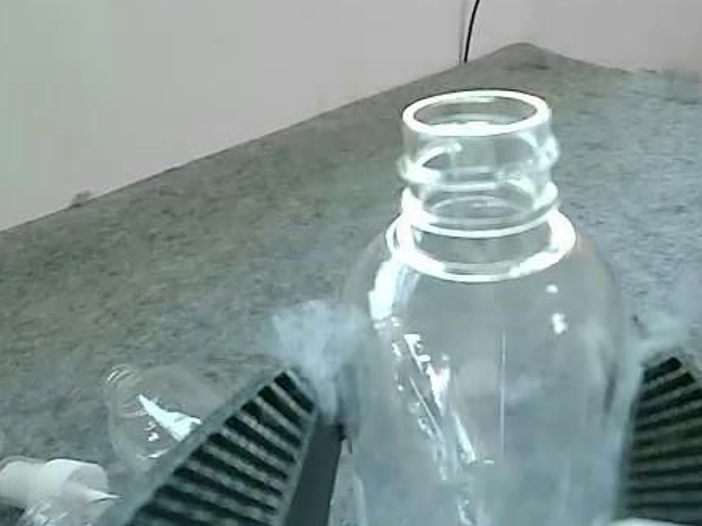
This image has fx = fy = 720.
[request] The point at (285, 35) — depth, in centimeters?
[reply] 55.5
[request] What's the camera's distance to the point at (429, 88), in centimeters?
[reply] 64.8
[request] Camera distance of the point at (146, 280), in centimeters?
[reply] 41.1
[request] What is the distance between the camera and the point at (211, 219), in centimeters?
[reply] 46.5
[request] Q: distance between the point at (48, 258) and the point at (429, 88), in centimeters?
[reply] 36.1
[request] Where along the depth axis is the point at (23, 309), counting from the camera, in centimeters?
[reply] 39.6
